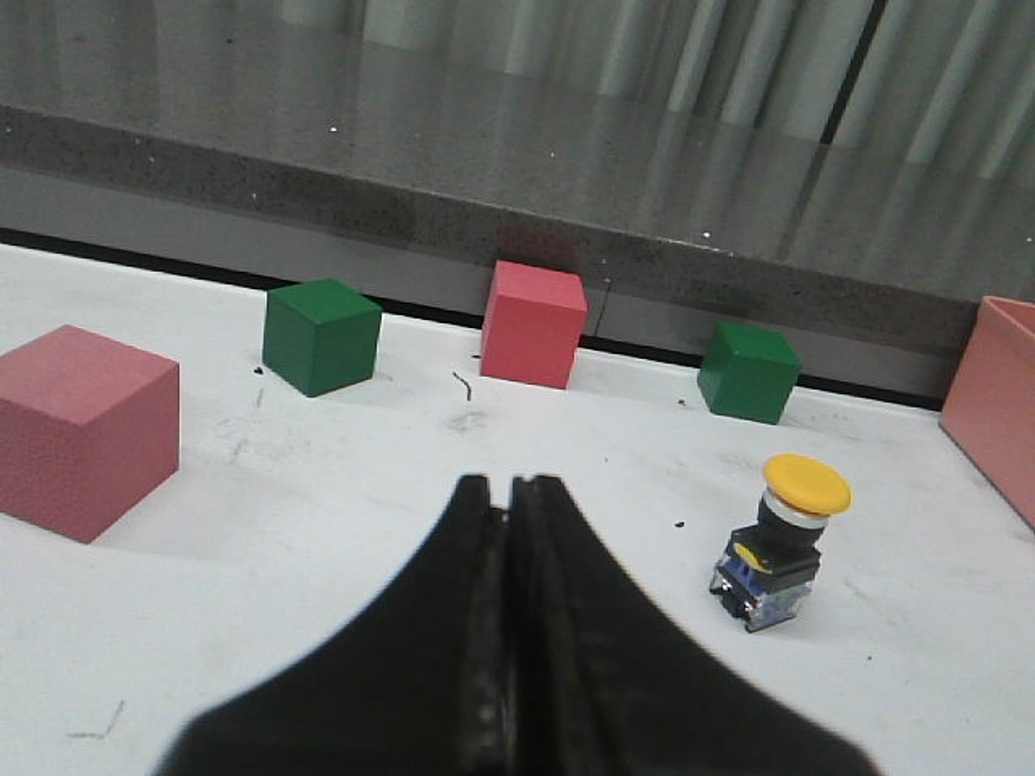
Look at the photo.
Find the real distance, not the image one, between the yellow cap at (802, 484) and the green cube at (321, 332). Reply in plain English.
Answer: My estimate is 25.9 centimetres.
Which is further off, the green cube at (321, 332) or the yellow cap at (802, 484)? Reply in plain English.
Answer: Farther: the green cube
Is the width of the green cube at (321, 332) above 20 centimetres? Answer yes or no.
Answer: No
